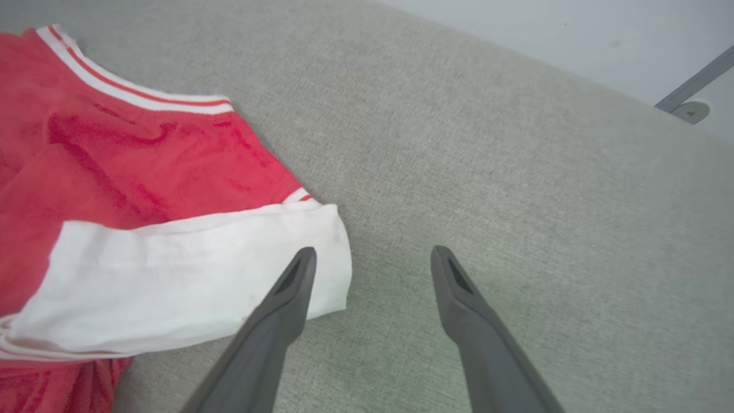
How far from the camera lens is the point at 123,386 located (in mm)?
147

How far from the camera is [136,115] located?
0.581ft

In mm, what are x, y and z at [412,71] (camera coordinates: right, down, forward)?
(36, -106, 224)

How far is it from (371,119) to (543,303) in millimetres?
161

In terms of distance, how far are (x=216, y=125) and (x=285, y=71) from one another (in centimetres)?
6.7

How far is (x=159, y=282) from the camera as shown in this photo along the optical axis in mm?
119

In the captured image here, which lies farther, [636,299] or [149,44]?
[149,44]

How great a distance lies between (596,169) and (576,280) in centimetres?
8.8

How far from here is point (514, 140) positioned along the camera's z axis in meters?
0.208

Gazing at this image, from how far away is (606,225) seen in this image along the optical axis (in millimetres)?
190

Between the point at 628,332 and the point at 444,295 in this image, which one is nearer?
the point at 444,295

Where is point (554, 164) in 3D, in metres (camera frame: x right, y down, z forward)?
(0.135, -0.030, 0.204)

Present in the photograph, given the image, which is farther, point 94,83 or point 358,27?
point 358,27

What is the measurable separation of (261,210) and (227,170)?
44 millimetres

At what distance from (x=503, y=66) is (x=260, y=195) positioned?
0.726 ft

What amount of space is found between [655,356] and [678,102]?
1.295 ft

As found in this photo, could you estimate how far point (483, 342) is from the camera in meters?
0.069

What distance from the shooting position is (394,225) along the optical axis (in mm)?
177

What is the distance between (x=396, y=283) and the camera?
0.165 meters

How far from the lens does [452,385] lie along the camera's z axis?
15.1 centimetres

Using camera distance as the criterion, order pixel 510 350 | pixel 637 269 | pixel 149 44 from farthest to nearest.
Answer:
pixel 149 44 → pixel 637 269 → pixel 510 350

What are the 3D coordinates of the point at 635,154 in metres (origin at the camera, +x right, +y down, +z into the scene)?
(0.211, -0.041, 0.218)

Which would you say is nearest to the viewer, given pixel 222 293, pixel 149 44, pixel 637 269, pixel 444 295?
pixel 444 295
